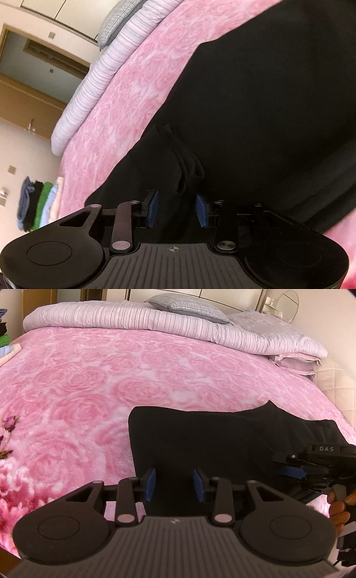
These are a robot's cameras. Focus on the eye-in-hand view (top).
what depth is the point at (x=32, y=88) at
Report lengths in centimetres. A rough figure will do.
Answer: 192
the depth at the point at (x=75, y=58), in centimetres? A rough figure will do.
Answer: 183
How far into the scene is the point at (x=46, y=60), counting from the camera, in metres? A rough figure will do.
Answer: 2.36
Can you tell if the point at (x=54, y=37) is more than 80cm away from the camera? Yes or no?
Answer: yes
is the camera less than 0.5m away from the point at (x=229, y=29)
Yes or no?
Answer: yes
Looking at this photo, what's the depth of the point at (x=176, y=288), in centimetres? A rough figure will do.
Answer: 4
